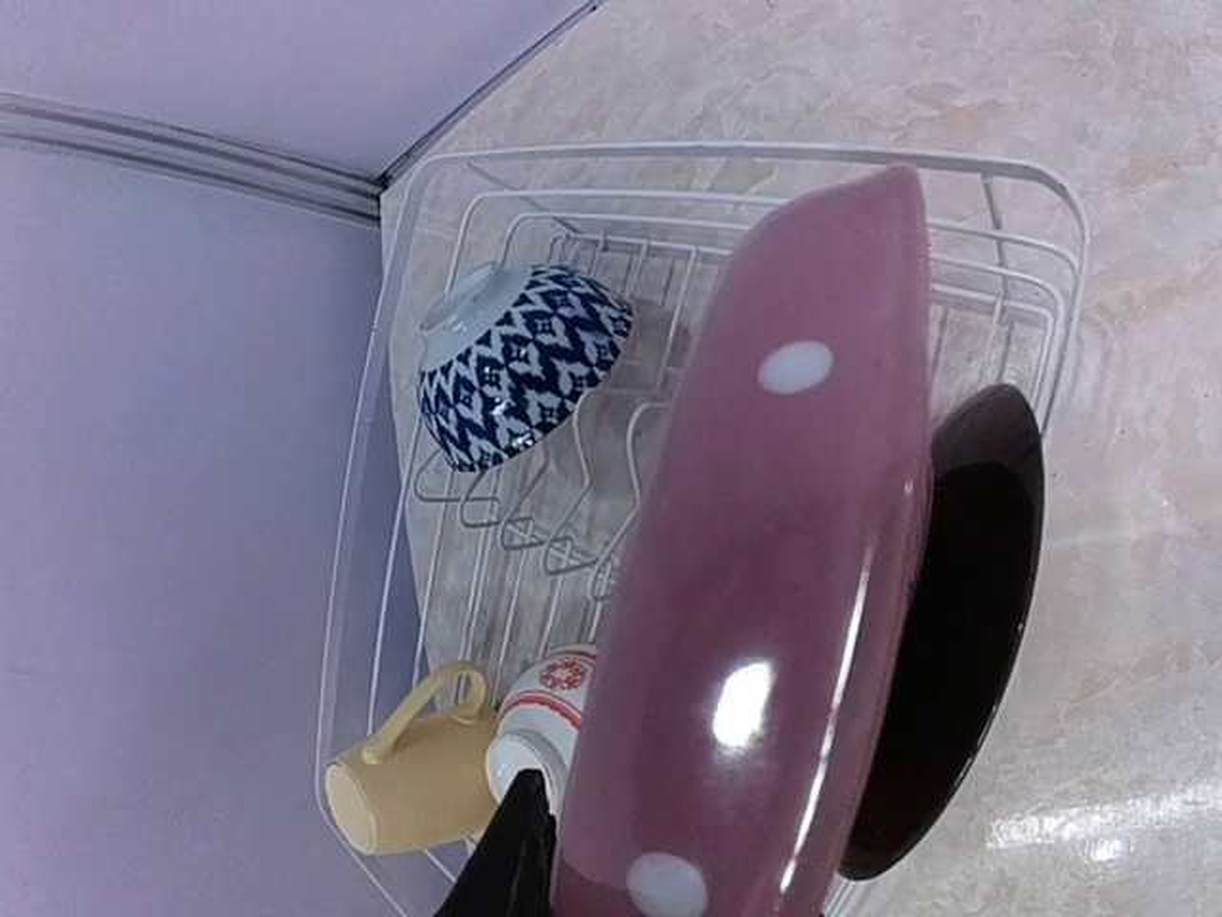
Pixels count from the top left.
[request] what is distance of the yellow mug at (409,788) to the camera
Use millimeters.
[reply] 323
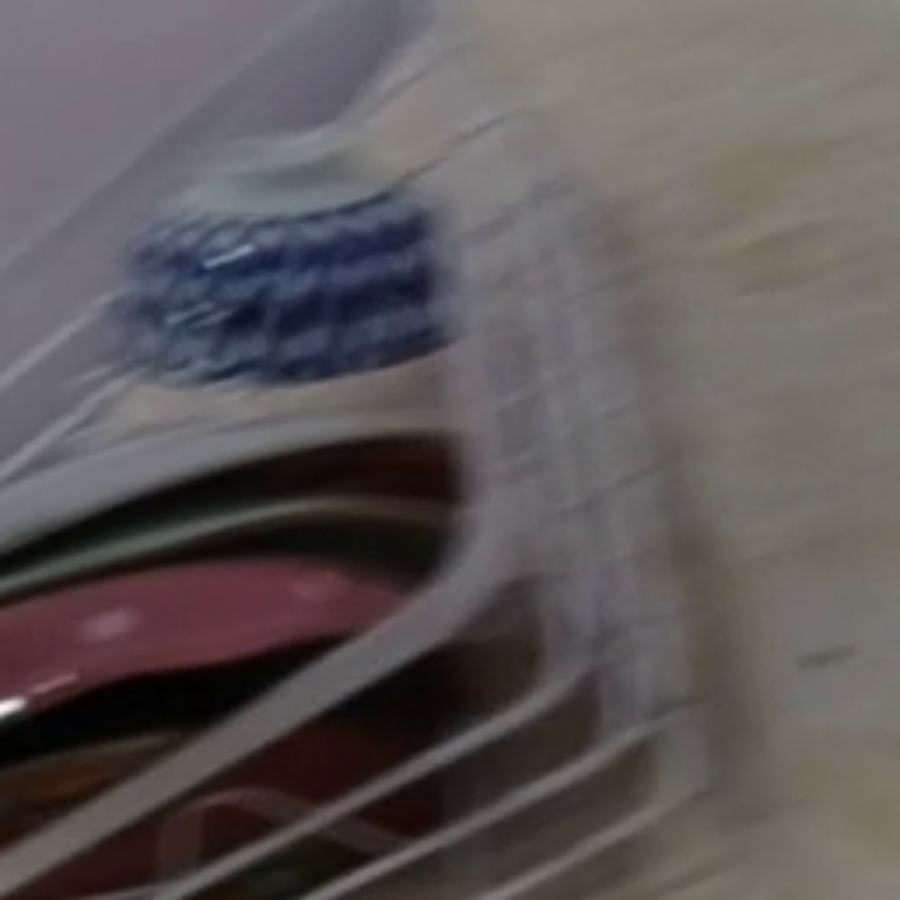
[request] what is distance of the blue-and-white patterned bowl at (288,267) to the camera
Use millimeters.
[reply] 506
